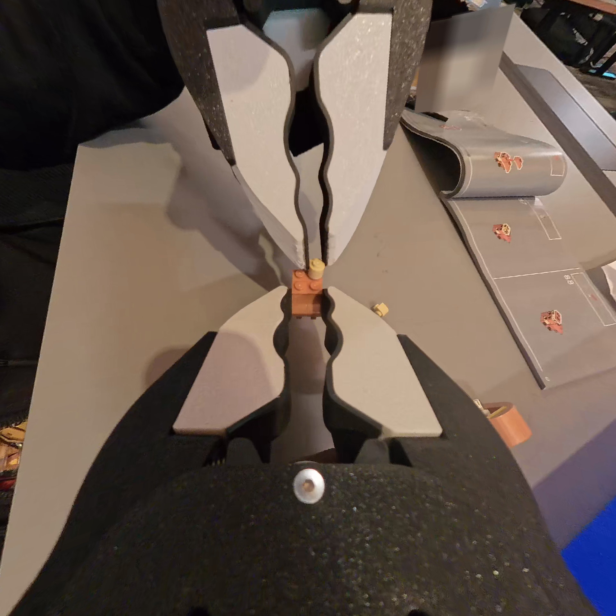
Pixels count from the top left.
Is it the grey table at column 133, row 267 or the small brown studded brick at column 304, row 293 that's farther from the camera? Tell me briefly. It would be the grey table.
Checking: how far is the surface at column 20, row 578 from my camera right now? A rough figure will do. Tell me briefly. 0.11m, roughly.
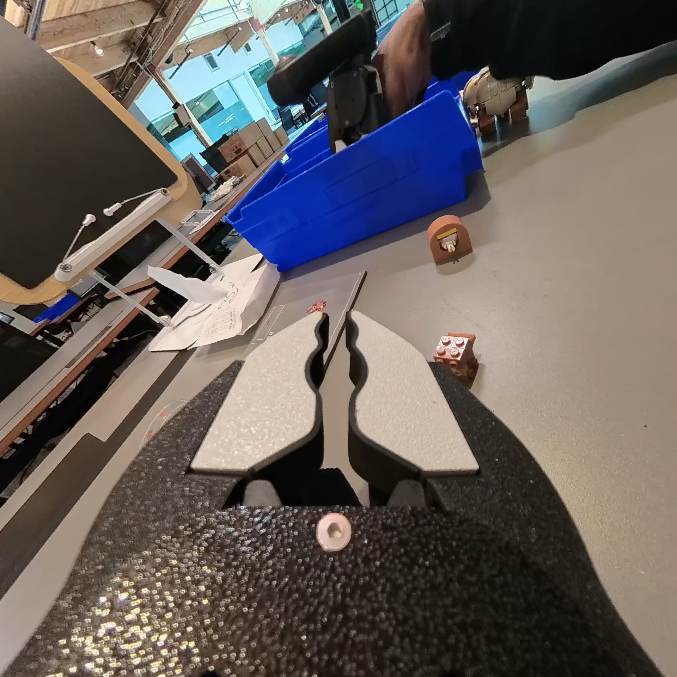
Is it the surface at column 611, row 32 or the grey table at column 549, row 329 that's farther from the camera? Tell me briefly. It would be the surface at column 611, row 32.
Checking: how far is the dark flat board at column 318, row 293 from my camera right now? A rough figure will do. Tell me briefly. 0.33m, roughly.
